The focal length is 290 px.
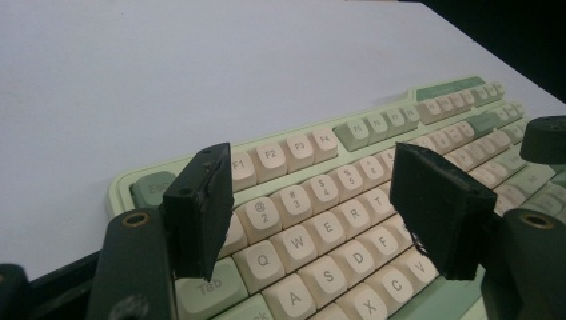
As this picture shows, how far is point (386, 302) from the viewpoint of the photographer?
12.7 cm

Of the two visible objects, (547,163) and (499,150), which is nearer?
(547,163)

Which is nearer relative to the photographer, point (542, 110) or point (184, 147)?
point (184, 147)

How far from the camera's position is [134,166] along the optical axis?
6.65 inches

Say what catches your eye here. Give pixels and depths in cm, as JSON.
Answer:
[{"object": "keyboard", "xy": [321, 166], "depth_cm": 16.8}]

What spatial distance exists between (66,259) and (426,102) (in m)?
0.251

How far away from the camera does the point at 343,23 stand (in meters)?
0.377

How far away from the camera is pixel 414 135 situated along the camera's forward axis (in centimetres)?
21.3

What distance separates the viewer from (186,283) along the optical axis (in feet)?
0.354

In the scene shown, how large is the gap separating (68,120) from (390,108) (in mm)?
217

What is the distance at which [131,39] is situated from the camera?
241 millimetres

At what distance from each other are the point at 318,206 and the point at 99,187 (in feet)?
0.387

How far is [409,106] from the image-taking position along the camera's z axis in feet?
0.714

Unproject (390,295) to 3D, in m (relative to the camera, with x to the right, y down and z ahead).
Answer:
(0.048, 0.061, 0.129)

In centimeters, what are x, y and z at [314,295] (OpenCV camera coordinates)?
(1.3, 5.7, 12.1)

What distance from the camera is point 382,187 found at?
0.170 m

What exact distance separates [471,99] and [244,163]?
8.90 inches

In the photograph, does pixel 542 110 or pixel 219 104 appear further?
pixel 542 110
